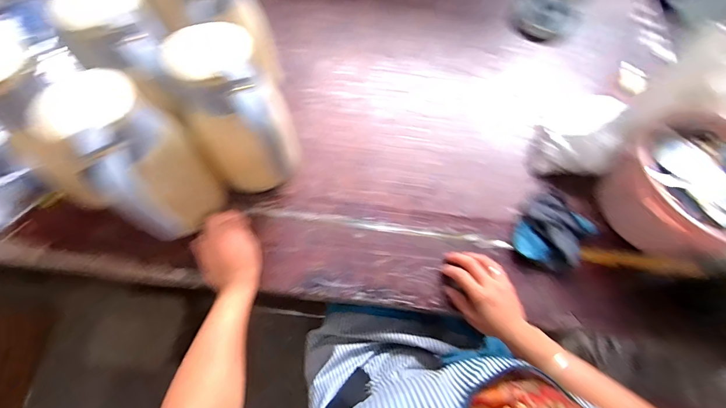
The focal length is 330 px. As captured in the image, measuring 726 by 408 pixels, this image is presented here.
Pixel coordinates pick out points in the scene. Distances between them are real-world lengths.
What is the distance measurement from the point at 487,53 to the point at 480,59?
0.079 ft

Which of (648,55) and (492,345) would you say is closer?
(492,345)

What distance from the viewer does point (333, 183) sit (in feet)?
1.963

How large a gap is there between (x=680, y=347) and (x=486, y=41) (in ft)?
2.276

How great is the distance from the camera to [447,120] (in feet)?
2.223

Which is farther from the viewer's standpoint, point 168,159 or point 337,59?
point 337,59

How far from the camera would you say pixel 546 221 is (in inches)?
22.25

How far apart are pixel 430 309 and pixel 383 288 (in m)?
0.082

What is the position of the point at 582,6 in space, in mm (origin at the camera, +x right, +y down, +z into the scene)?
(531, -477, 801)

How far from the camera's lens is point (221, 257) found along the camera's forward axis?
1.602 ft

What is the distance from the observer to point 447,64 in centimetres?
73.5

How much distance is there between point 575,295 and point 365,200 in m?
0.384

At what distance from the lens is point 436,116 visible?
0.678 m

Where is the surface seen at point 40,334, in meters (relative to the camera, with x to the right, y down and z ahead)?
(-1.070, 0.434, 1.098)

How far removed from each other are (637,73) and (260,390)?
4.414 feet

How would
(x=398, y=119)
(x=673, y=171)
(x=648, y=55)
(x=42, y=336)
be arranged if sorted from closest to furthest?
1. (x=673, y=171)
2. (x=398, y=119)
3. (x=648, y=55)
4. (x=42, y=336)

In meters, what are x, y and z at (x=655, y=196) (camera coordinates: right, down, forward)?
(0.427, -0.011, 0.482)

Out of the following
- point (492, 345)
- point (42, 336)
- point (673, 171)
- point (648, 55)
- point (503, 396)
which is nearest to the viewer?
point (503, 396)

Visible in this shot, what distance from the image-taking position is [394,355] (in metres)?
0.551

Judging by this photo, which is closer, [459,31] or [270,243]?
[270,243]

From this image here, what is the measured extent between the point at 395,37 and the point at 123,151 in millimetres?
611

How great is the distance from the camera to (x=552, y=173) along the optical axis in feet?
2.032

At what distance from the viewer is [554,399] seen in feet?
0.924
